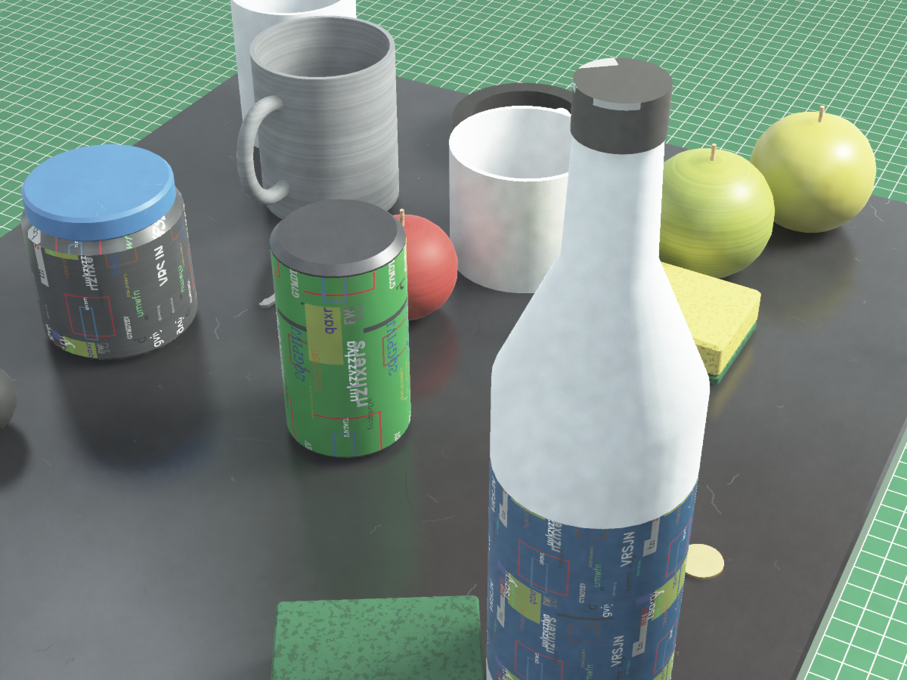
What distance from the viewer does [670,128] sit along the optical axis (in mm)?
2710

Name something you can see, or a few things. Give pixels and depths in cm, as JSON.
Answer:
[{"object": "bottle", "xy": [597, 415], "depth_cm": 46.9}, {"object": "mug", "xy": [321, 115], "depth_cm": 87.1}]

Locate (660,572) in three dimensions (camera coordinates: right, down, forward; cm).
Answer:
(7.5, 8.4, 51.7)

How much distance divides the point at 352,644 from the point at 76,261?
28.3cm

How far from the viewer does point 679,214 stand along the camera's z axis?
0.83 m

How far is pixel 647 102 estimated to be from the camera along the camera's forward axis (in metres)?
0.42

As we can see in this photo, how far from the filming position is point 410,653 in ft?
1.96

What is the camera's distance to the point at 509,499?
50.8 centimetres

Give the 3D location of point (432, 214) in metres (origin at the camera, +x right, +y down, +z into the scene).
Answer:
(-0.014, -0.082, 0.934)

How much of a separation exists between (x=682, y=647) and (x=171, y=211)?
1.187 ft

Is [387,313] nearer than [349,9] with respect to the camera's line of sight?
Yes

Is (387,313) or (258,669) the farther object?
(387,313)

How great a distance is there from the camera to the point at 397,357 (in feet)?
2.36

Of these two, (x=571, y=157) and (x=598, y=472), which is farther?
(x=598, y=472)

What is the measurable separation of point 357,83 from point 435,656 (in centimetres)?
39.6

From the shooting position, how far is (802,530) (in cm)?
70.3

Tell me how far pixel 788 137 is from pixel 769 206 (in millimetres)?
62

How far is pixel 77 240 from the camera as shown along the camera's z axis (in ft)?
2.50
